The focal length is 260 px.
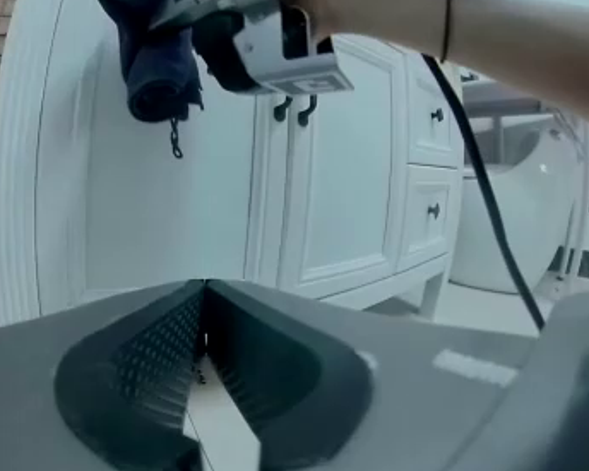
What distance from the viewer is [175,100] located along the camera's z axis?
18.3cm

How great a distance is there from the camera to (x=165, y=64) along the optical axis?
15.6 cm

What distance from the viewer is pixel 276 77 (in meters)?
0.141

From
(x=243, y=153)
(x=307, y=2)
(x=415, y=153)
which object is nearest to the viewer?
(x=307, y=2)

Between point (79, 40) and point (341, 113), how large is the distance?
0.357 metres

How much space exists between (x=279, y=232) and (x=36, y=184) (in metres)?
0.281

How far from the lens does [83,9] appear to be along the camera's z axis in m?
0.128

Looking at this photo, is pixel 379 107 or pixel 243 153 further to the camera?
pixel 379 107

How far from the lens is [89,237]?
20.3 centimetres

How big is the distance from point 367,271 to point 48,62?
21.29 inches

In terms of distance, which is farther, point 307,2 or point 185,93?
point 185,93

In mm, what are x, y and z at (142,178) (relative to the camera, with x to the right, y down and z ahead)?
(-148, -51, 222)

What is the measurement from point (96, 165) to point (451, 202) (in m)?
0.777

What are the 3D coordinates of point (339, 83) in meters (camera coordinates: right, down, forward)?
(0.034, -0.095, 0.151)

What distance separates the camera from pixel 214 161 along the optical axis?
0.871ft

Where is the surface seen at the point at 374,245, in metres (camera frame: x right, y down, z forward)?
(0.141, 0.021, 0.484)

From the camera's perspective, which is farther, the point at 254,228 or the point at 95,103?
the point at 254,228

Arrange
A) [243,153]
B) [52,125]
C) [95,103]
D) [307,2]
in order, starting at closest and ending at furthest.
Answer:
[307,2] < [52,125] < [95,103] < [243,153]

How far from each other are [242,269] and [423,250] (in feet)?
1.533

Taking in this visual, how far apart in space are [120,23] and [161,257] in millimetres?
237

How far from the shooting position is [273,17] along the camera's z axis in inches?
4.92

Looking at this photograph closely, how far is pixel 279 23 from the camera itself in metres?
0.125

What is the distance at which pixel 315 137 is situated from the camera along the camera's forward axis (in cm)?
34.6
